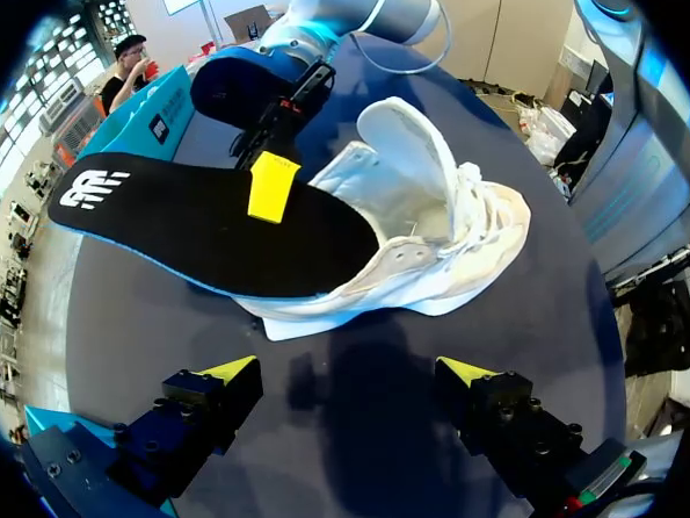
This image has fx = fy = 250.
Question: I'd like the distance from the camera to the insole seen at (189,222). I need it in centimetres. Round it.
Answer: About 11 cm

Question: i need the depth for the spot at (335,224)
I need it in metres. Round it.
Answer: About 0.17 m

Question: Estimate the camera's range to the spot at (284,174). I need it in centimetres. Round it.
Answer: About 14 cm

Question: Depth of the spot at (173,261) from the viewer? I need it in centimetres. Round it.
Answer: About 10 cm

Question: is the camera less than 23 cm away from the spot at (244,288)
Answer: Yes

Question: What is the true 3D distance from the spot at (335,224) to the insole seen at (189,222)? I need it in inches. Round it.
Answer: About 4 in

